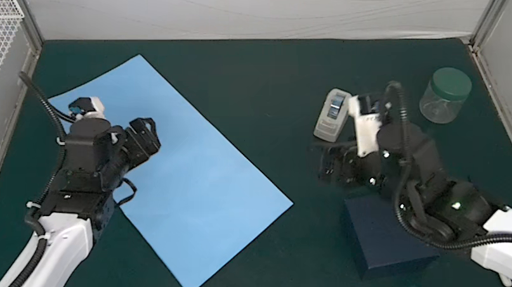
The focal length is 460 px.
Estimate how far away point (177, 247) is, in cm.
88.2
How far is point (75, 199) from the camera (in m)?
0.620
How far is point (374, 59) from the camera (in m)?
1.221
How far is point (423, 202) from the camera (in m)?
0.582
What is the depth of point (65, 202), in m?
0.620
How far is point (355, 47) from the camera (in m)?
1.240
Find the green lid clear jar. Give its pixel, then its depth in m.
(442, 100), 1.028 m
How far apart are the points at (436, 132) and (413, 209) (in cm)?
58.0
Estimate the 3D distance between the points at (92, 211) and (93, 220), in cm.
1.2
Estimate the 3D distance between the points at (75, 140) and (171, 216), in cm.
32.6
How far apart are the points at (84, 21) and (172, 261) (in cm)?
67.6
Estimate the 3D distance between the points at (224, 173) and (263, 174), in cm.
8.3
